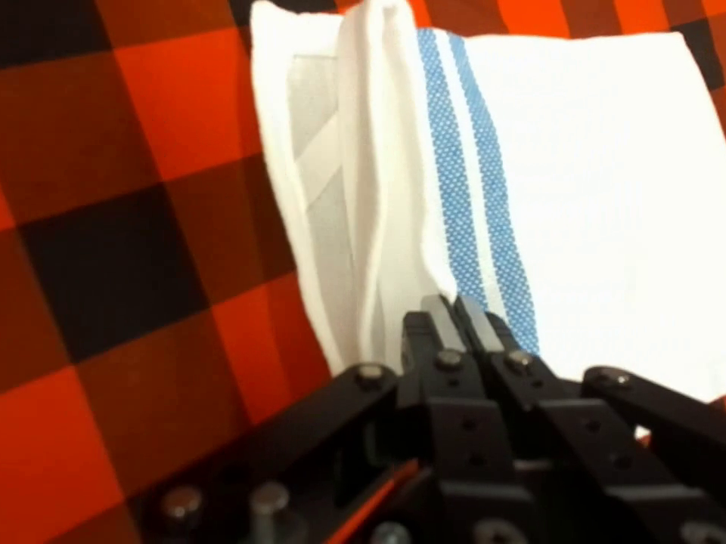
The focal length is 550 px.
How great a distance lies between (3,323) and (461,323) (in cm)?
12.0

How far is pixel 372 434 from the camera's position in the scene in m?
0.12

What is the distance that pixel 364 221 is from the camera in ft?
0.56

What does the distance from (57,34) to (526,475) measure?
160 mm

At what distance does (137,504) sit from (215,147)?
106 mm

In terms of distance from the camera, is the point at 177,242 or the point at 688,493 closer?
the point at 688,493

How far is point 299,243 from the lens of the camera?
0.565 ft

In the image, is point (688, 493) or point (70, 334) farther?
point (70, 334)

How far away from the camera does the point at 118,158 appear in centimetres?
15.5

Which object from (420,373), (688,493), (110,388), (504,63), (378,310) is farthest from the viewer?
(504,63)

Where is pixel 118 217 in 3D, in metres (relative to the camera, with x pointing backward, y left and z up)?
(-0.154, 0.069, 0.015)

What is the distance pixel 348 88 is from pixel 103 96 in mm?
72

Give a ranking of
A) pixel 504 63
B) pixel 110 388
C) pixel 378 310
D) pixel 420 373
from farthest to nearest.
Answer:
pixel 504 63, pixel 378 310, pixel 110 388, pixel 420 373

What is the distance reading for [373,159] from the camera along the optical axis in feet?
0.55

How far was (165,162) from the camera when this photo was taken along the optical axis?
16.2 cm

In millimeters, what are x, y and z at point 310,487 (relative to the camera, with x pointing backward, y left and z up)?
(-99, 9, -39)

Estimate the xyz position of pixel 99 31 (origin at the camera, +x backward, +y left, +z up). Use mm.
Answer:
(-156, 75, 69)

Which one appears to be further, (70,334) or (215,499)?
(70,334)

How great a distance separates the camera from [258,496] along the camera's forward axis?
3.42 inches

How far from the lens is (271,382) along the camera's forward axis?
6.79 inches

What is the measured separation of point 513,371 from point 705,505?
1.99 inches

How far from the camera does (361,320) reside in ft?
0.55

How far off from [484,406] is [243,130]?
0.382 feet
